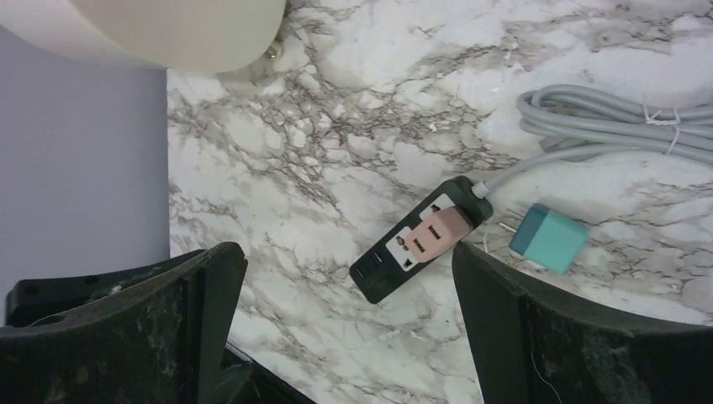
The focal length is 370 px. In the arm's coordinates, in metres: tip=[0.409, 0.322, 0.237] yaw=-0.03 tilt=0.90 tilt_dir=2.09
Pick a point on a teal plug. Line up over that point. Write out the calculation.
Teal plug: pixel (548, 240)
Where the gripper would land: (483, 196)
Offset right in the picture ~ 0.053 m
Offset up in the picture ~ -0.029 m
Picture right, in the arm's axes = (cos(yaw), sin(yaw)) = (cos(-0.03), sin(-0.03)) = (1.000, -0.030)
Picture up, in the arm's axes = (-sin(yaw), cos(yaw)) = (0.030, 1.000)
Move = offset right * picture right + offset up * picture up = 0.053 * (1.000, -0.030) + (-0.029) * (0.030, 1.000) = (0.052, -0.031) m
Target = tip + move = (0.409, 0.322) + (0.052, -0.031) = (0.461, 0.291) m
Distance to move = sqrt(0.052**2 + (-0.031)**2) = 0.061 m
Lined up to begin with (within 0.02 m)? 0.061 >= 0.02, so no
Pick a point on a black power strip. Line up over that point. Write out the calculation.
Black power strip: pixel (387, 265)
Where the gripper would land: (483, 196)
Offset right in the picture ~ -0.090 m
Offset up in the picture ~ -0.073 m
Picture right, in the arm's axes = (cos(yaw), sin(yaw)) = (cos(-0.03), sin(-0.03)) = (1.000, -0.030)
Picture up, in the arm's axes = (-sin(yaw), cos(yaw)) = (0.030, 1.000)
Move = offset right * picture right + offset up * picture up = -0.090 * (1.000, -0.030) + (-0.073) * (0.030, 1.000) = (-0.092, -0.070) m
Target = tip + move = (0.409, 0.322) + (-0.092, -0.070) = (0.317, 0.252) m
Distance to move = sqrt((-0.092)**2 + (-0.070)**2) = 0.116 m
Lined up to begin with (within 0.02 m)? 0.116 >= 0.02, so no
